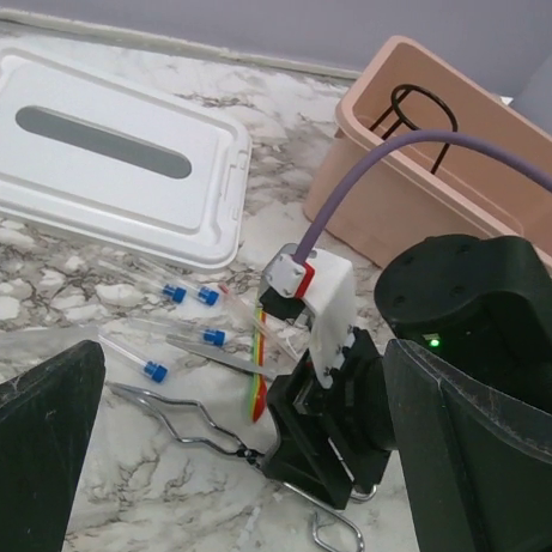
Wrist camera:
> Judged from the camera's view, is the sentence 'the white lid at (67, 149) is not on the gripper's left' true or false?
false
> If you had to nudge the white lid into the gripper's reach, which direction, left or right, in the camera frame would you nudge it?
right
